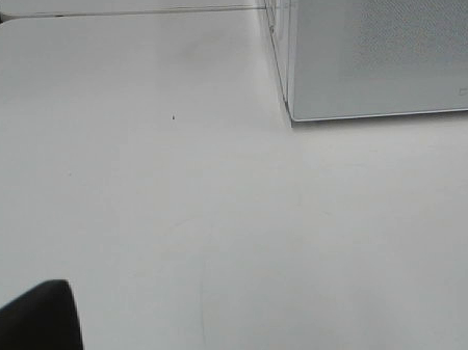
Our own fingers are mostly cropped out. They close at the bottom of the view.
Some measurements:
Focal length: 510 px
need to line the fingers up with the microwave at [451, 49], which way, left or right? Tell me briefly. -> For the microwave at [451, 49], it's right.
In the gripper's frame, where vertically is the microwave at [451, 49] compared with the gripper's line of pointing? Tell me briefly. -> 1.8 inches up in the wrist view.
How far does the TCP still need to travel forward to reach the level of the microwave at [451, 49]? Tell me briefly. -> 15.7 inches or so.
